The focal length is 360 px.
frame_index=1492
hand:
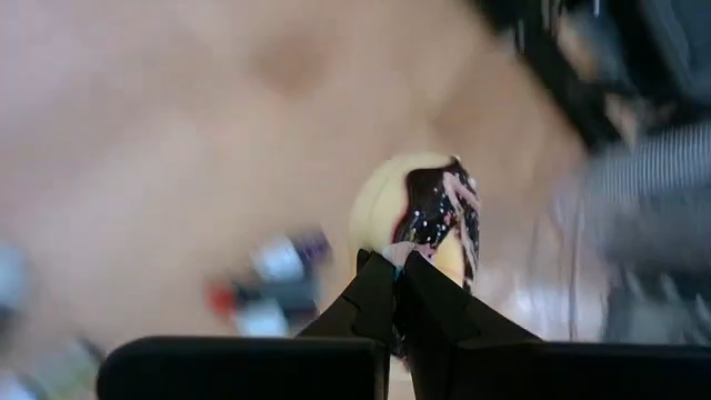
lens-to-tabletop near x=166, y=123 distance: 22.0 cm.
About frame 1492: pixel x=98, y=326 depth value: 18.1 cm.
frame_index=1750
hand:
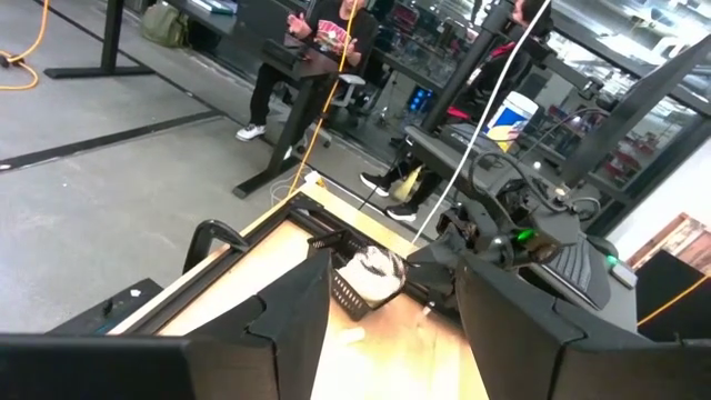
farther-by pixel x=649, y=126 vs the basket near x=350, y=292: 243.5 cm.
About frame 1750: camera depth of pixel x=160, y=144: 215.3 cm.
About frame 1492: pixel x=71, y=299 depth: 17.8 cm.
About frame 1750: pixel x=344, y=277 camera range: 55.7 cm.
